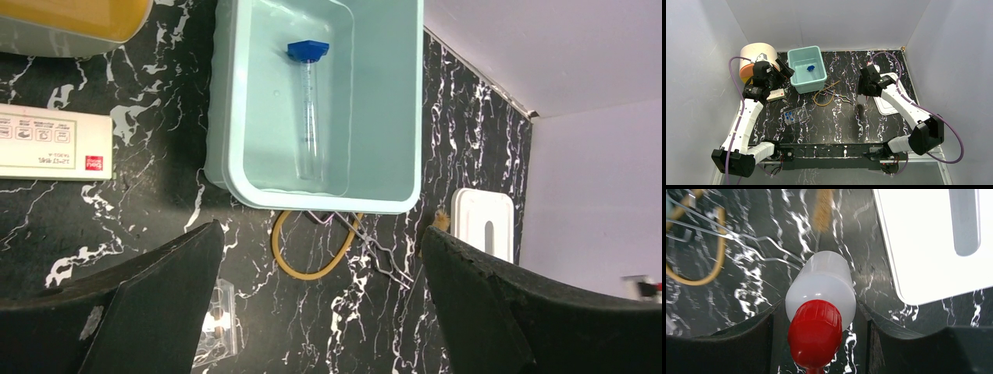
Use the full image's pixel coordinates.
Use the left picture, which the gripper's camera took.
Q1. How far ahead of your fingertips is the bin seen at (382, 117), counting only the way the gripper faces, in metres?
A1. 0.234 m in the pointing direction.

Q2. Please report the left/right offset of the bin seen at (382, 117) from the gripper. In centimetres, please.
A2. Just about 6.9 cm to the right.

